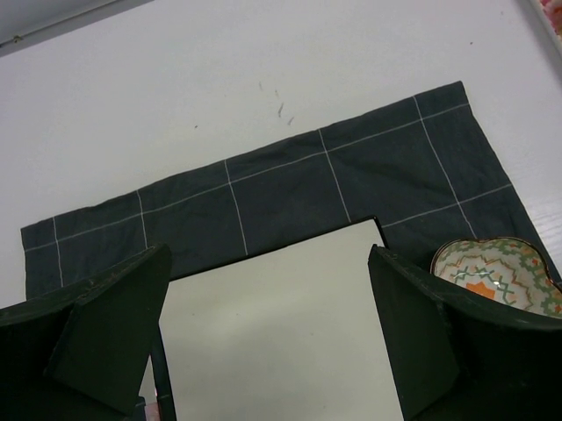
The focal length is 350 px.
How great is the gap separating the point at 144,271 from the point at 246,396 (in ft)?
0.706

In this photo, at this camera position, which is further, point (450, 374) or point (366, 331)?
point (366, 331)

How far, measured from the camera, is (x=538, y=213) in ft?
0.969

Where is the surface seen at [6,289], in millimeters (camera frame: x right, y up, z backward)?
(-292, -83, -358)

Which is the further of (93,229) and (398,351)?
(93,229)

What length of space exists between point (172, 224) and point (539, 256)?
31.6 centimetres

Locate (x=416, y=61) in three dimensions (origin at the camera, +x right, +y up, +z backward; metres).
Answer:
(0.137, 0.155, -0.354)

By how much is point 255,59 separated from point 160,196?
186 millimetres

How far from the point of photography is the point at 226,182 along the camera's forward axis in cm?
34.7

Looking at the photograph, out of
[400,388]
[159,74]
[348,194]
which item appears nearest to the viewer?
[400,388]

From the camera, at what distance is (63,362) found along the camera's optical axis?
7.4cm

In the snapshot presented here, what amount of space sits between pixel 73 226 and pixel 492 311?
1.288ft

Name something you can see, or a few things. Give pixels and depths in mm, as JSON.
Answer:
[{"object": "white plate", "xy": [281, 333], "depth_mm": 295}, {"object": "dark checked cloth", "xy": [281, 184], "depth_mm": 337}, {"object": "small scalloped dish", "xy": [492, 272], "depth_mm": 280}]

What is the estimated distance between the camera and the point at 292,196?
33.2 cm

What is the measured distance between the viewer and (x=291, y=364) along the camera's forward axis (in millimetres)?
288

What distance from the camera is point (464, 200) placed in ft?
1.002

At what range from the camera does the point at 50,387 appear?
7.0 cm

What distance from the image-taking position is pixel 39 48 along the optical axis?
45.0cm
